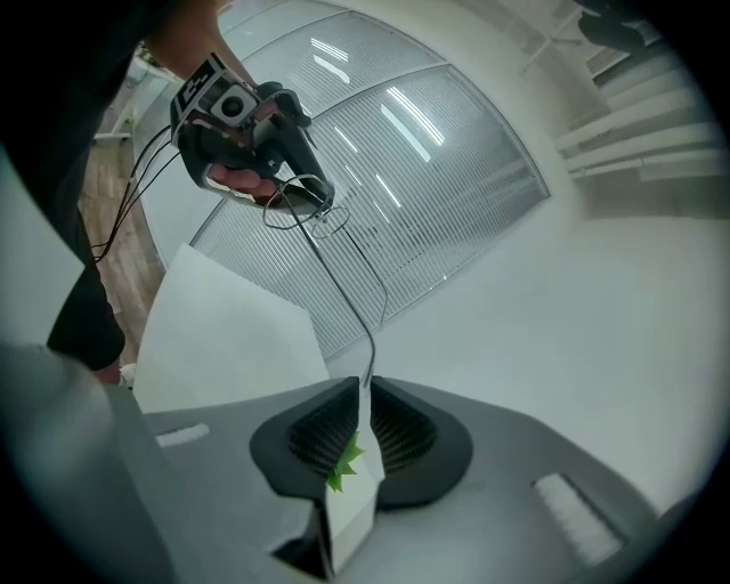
> For this photo, is the point at (x=273, y=273) or the point at (x=314, y=168) closer to the camera?
the point at (x=314, y=168)
> distance from camera to the point at (x=354, y=359)?
roughly 79.5cm
> How much more distant from the viewpoint is the point at (x=294, y=278) than the point at (x=220, y=280)?
roughly 32.1cm
> Work out how far the point at (x=327, y=438) is from the camera's viewpoint.
roughly 7.1cm
> Give me the depth of the point at (x=454, y=272).
roughly 76.1cm
> Distance between the point at (x=314, y=168) and the point at (x=454, y=272) please
roughly 78.5cm
